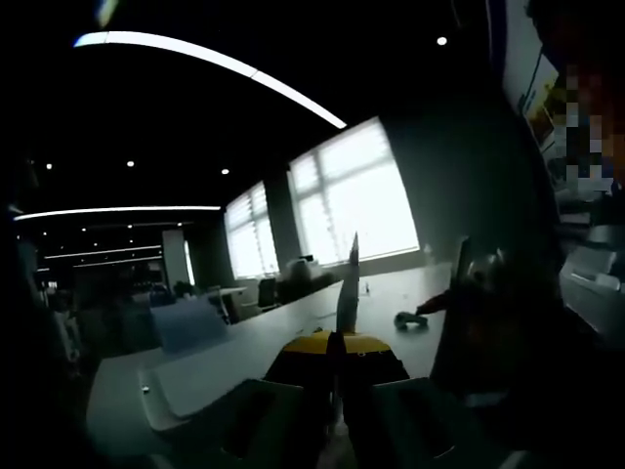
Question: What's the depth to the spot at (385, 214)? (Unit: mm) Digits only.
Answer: 2442

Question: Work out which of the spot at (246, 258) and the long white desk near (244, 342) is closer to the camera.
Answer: long white desk near (244, 342)

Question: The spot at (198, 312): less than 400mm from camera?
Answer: No.

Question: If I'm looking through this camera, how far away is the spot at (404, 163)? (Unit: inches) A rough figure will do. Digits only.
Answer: 87

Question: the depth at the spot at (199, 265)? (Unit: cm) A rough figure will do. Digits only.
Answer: 562

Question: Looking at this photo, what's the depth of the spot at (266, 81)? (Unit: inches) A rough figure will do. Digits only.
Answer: 53

